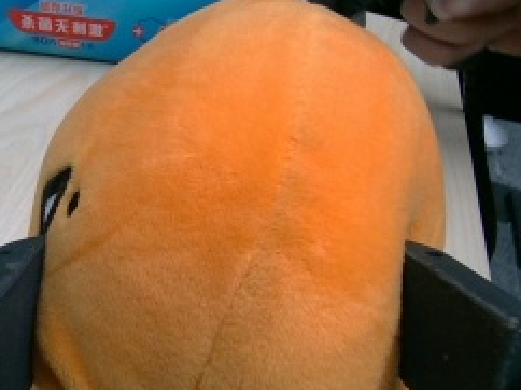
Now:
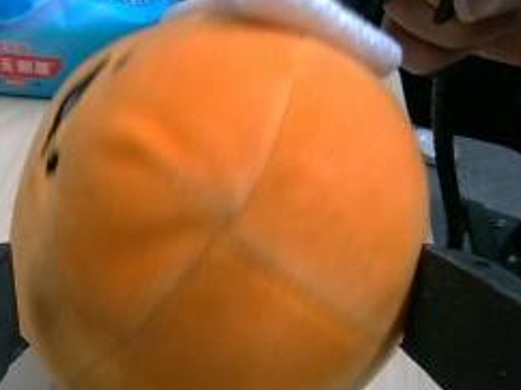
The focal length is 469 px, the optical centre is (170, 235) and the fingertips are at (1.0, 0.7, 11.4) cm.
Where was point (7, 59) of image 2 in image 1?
[63, 20]
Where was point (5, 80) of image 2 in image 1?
[59, 41]
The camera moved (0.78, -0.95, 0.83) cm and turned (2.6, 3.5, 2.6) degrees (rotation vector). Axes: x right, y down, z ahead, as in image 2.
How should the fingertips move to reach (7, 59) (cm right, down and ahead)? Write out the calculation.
Match in image 1: (63, 20)
Lens distortion: small
Corrected for the turn = (63, 20) rotated by (-2.6, -3.5, -2.6) degrees = (26, 48)
Shift in x = 26 − 7 = 19 px
Pixels from centre = 26 − 170 = -144 px
Depth = (focal length × move right − pixels from centre × move ahead) ÷ shift = (469 × 0.78 − (-144) × 0.83) ÷ 19 = (365.82 − (-119.52)) ÷ 19 = 485.34 ÷ 19 = 25.5 cm
Right of the camera = (x − centre x) × depth ÷ focal length = (7 − 170) × 25.5 ÷ 469 = -8.9 cm
Down from the camera = (y − centre y) × depth ÷ focal length = (59 − 235) × 25.5 ÷ 469 = -9.6 cm
Offset = (right, down, depth) − fingertips = (-8.9, -9.6, 25.5) − (1.0, 0.7, 11.4) = (-9.9, -10.3, 14.1) cm
Between the fingers? no
